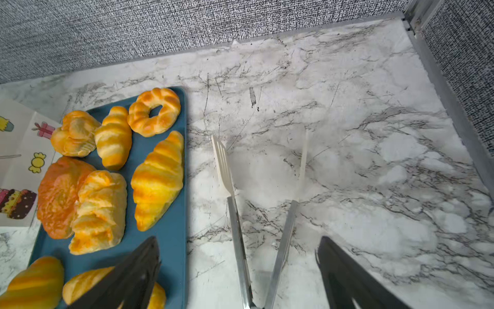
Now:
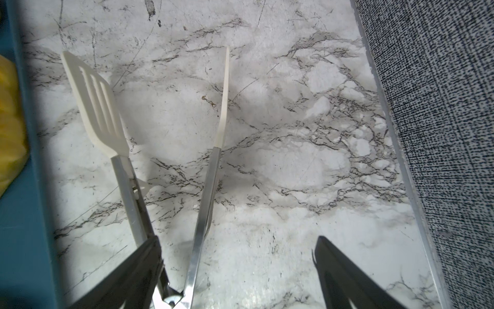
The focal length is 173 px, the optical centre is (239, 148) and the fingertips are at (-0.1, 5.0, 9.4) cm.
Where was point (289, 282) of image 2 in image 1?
out of view
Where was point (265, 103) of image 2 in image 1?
[336, 168]
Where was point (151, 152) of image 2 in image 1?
[246, 195]
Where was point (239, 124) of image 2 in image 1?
[312, 183]
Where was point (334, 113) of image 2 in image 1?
[412, 182]
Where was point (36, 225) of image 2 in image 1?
[179, 231]
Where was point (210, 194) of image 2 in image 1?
[288, 237]
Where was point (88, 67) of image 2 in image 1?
[219, 140]
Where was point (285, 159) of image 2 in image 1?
[356, 220]
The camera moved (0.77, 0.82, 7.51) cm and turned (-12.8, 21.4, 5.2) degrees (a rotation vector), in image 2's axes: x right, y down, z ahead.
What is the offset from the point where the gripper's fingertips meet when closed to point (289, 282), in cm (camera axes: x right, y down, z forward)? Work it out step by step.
Same point in image 1: out of view, so can't triangulate
Depth by eye ≈ 17.8 cm
Right of the camera ≈ 5.1 cm
Down from the camera ≈ 12.9 cm
From the fingertips = (right, down, depth) - fingertips = (5.1, 12.9, 17.8) - (-0.1, 5.0, 9.4) = (5.2, 7.9, 8.4) cm
Would the fingertips close on that exact spot? no
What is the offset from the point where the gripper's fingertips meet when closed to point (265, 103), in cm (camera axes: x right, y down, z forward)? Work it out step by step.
Same point in image 1: (336, 168)
Lens distortion: small, but non-square pixels can throw off triangulation
Depth by eye ≈ 21.1 cm
Right of the camera ≈ 3.1 cm
Down from the camera ≈ -5.1 cm
From the fingertips = (right, down, depth) - fingertips = (3.1, -5.1, 21.1) - (-0.1, 5.0, 9.4) = (3.2, -10.1, 11.7) cm
Would the fingertips close on that exact spot? no
